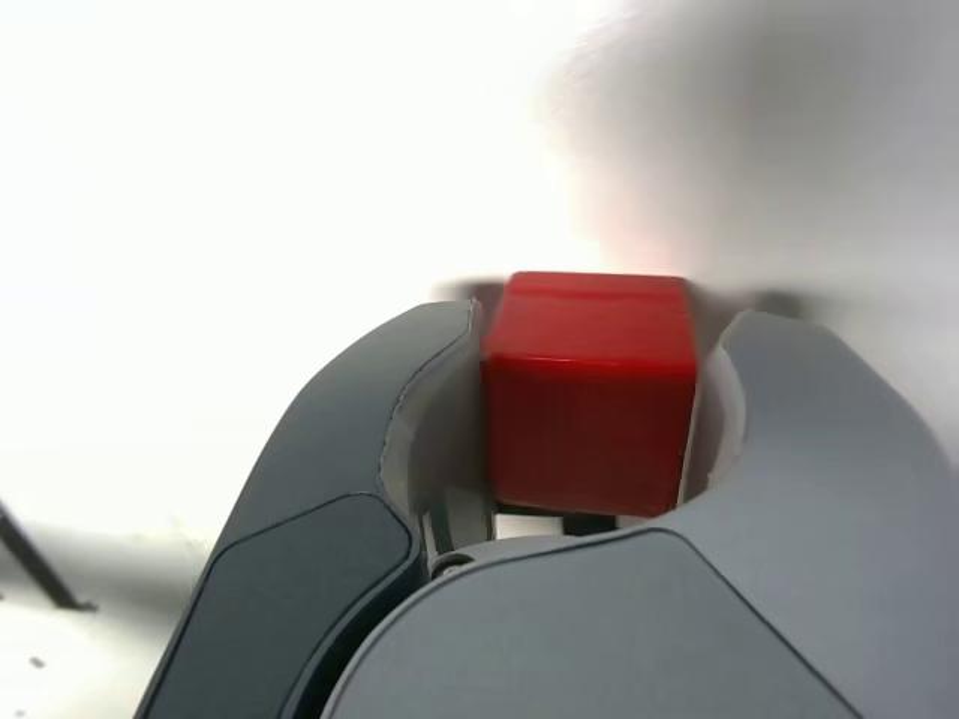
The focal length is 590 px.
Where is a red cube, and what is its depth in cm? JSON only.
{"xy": [588, 352], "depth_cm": 10.8}
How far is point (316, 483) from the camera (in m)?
0.08
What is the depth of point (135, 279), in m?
0.17
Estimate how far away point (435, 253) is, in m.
0.15
